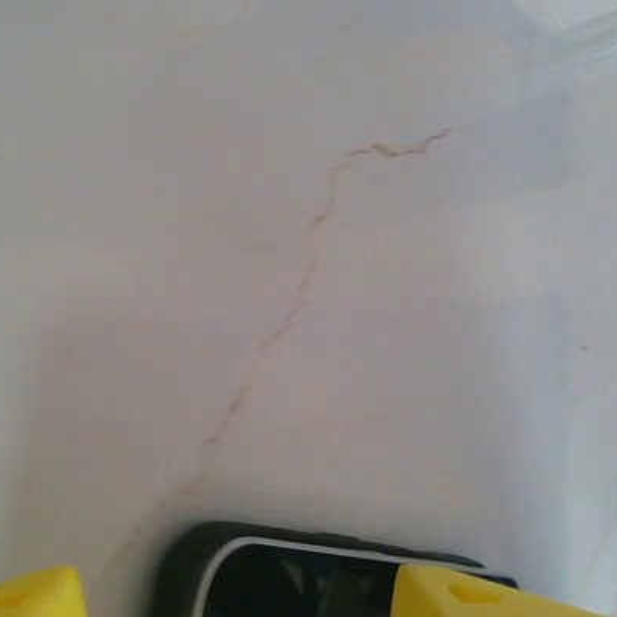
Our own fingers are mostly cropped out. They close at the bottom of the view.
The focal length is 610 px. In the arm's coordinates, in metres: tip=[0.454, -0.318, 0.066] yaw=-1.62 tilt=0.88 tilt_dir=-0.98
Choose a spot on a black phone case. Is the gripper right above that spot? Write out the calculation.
Black phone case: at (187, 557)
Where the gripper would land: (96, 547)
Gap right in the picture ≈ 0.016 m
Gap up in the picture ≈ -0.003 m
Picture right, in the arm's axes = (cos(yaw), sin(yaw)) = (cos(-1.62), sin(-1.62)) = (-0.049, -0.999)
Picture up, in the arm's axes = (-sin(yaw), cos(yaw)) = (0.999, -0.049)
Move = gap right × picture right + gap up × picture up = 0.016 × (-0.049, -0.999) + (-0.003) × (0.999, -0.049) = (-0.004, -0.016) m
Goal = tip + move = (0.454, -0.318) + (-0.004, -0.016) = (0.450, -0.334) m
Length of the move = √((-0.004)² + (-0.016)²) = 0.016 m
Lined up (within 0.02 m)? 0.016 < 0.02, so yes
